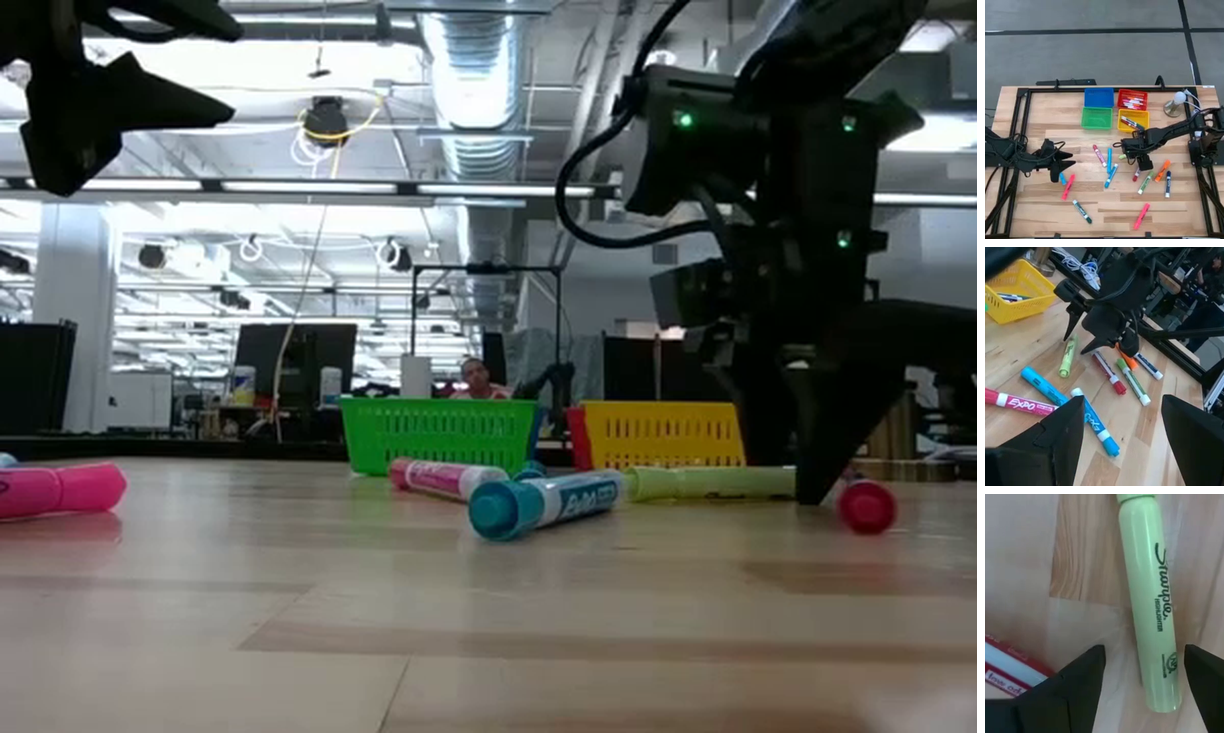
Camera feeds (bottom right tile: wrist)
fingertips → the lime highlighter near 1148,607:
34 mm
